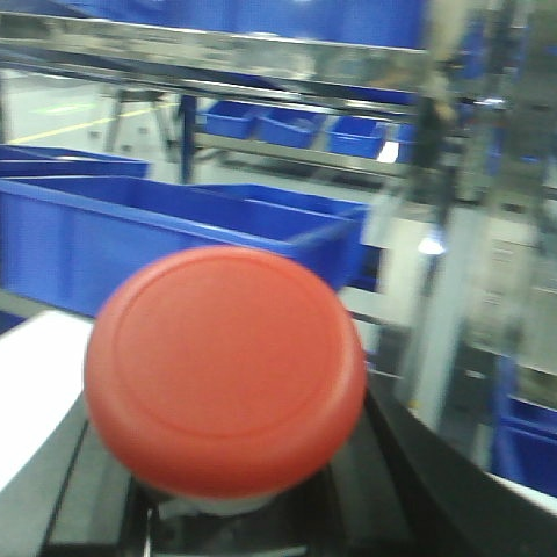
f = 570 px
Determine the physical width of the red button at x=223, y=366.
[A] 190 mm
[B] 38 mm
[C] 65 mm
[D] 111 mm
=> [B]
